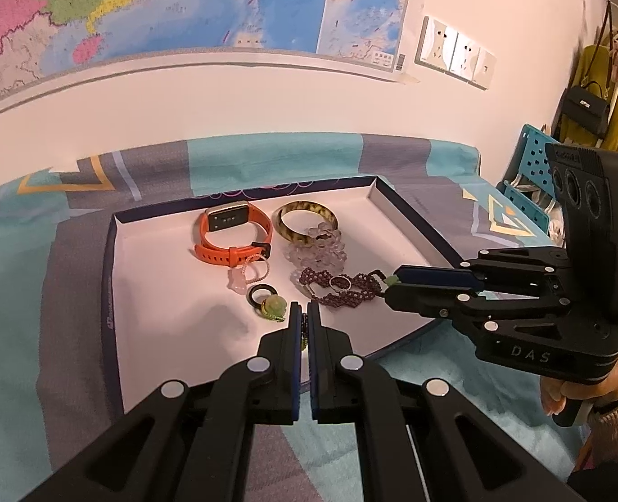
(1) I'm checking: the tray at pixel 119,308 further than 10 in from the camera?
a: Yes
b: No
Solution: b
(2) I want to know how far the spot at pixel 470,34 is from the camera.
a: 4.7 in
b: 21.1 in
c: 7.7 in
d: 12.8 in
Solution: d
(3) Which object lies further away from the lens, the spot at pixel 83,166 or the spot at pixel 101,284?
a: the spot at pixel 83,166
b: the spot at pixel 101,284
Solution: a
(4) Please give distance of the tray at pixel 119,308 from the spot at pixel 204,185.
a: 7.8 in
b: 1.6 in
c: 3.5 in
Solution: a
(5) Estimate depth: the watch at pixel 232,235.
a: 9.8 in
b: 17.7 in
Solution: a
